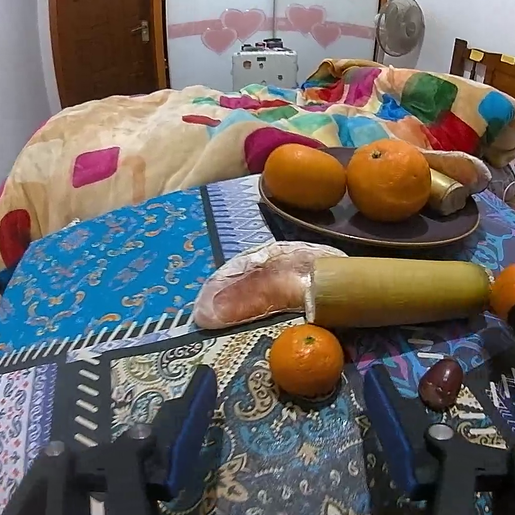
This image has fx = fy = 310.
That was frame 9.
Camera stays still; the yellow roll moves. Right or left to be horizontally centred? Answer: left
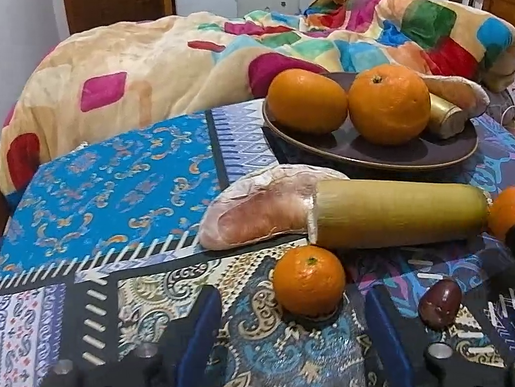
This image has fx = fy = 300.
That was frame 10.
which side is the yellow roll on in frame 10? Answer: right
